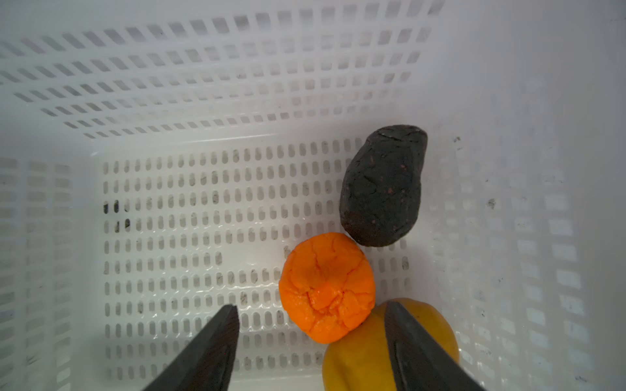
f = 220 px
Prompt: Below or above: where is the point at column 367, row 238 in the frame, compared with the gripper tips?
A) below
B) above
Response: B) above

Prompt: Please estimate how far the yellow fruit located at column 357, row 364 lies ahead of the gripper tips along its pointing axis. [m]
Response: 0.009m.

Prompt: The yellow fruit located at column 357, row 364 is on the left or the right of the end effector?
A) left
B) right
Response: B) right

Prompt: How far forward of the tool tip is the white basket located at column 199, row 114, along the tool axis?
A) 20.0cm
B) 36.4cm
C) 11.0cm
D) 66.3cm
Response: C) 11.0cm

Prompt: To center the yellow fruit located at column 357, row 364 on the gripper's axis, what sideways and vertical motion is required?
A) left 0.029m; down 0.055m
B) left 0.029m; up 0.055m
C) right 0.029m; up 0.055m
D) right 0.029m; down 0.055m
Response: D) right 0.029m; down 0.055m

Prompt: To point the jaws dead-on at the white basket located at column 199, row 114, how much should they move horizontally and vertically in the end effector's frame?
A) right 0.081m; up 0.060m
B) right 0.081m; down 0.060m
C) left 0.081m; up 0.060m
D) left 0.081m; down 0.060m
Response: C) left 0.081m; up 0.060m

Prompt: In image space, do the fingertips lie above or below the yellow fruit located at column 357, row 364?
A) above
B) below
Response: A) above

